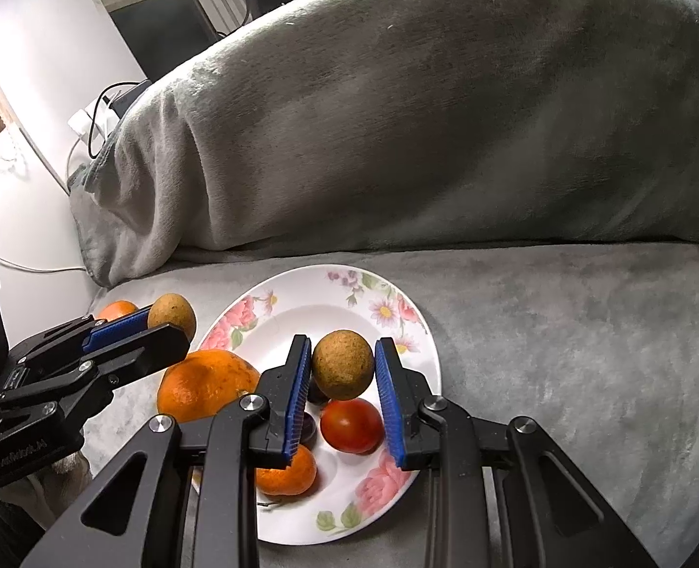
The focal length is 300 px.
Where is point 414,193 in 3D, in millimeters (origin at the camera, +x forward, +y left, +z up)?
(196, -44, 61)

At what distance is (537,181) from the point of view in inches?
5.97

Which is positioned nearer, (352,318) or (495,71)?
(495,71)

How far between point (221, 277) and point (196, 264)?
0.071 meters

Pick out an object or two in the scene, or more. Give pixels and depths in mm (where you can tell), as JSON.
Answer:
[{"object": "dark fruit", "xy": [310, 426], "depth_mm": 162}, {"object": "tomato", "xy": [351, 426], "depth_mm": 136}, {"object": "small mandarin", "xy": [288, 474]}]

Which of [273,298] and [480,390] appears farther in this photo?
[273,298]

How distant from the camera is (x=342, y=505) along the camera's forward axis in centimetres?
11.9

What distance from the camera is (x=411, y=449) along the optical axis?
68 mm

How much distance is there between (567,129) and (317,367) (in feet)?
0.580

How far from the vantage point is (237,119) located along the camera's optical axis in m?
0.168

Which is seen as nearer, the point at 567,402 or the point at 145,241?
the point at 567,402

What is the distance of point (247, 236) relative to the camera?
268 millimetres

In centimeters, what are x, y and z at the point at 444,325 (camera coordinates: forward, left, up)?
(18.4, -6.0, -2.6)

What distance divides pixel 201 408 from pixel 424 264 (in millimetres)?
176

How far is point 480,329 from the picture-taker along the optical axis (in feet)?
0.565

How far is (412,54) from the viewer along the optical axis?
0.116 m

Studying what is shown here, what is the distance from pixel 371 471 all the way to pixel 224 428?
0.094 meters

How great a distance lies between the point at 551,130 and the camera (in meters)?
0.123
